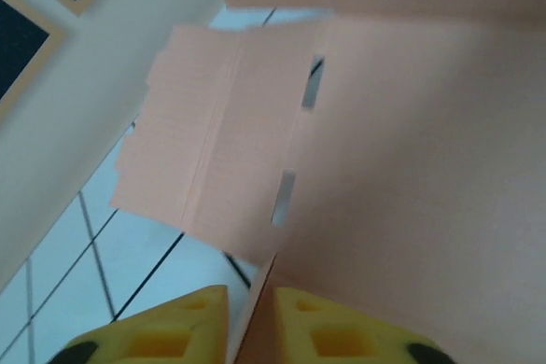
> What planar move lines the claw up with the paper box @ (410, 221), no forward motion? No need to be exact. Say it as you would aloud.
Five centimetres right and one centimetre up.
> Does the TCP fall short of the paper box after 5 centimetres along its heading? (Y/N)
N.
